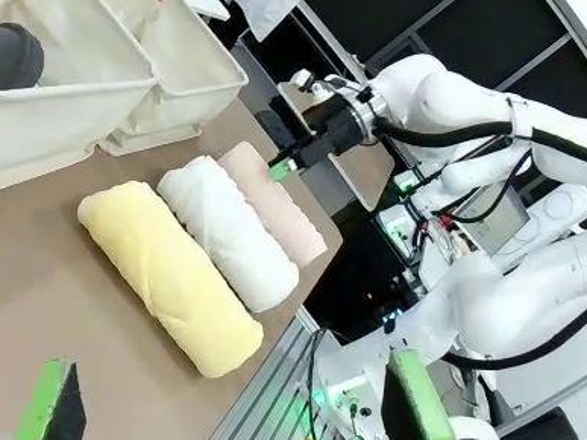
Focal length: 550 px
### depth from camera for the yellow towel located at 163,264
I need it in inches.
It's roughly 20.7 in from the lens.

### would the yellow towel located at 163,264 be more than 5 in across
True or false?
False

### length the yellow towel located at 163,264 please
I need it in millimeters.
around 212 mm

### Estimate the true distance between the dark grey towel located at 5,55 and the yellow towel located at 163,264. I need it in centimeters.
Approximately 26.1 cm.

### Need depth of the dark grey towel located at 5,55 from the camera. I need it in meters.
Close to 0.500 m.

